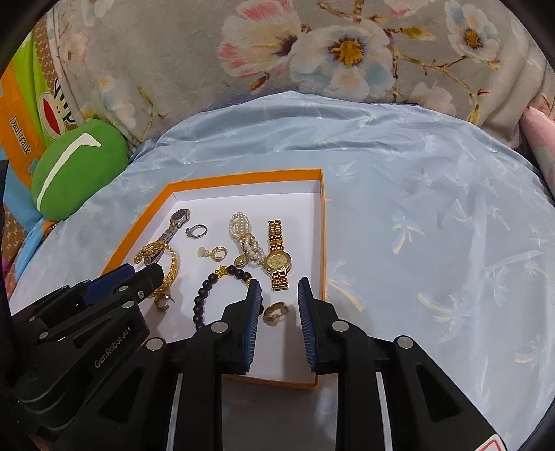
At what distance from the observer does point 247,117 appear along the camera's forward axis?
1.179 ft

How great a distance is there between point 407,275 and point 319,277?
74 mm

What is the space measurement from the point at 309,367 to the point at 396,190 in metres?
0.21

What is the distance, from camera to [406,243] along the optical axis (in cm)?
17.3

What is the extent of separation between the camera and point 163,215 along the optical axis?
0.839 feet

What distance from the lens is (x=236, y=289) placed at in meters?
0.17

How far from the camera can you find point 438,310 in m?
0.12

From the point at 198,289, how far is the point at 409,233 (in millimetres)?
202

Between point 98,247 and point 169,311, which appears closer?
point 169,311

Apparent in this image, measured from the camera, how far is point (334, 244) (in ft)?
0.61

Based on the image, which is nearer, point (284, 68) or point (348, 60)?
point (348, 60)

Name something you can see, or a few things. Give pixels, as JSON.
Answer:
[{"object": "bead bracelet", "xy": [208, 295]}]

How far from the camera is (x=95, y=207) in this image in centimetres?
34.2

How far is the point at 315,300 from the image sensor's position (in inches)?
3.86

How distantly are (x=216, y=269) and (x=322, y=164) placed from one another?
0.20 metres

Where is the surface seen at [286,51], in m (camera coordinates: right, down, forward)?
(0.015, -0.357, 0.310)

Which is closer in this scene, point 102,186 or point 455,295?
point 455,295

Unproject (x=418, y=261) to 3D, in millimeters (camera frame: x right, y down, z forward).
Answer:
(120, 24, 156)
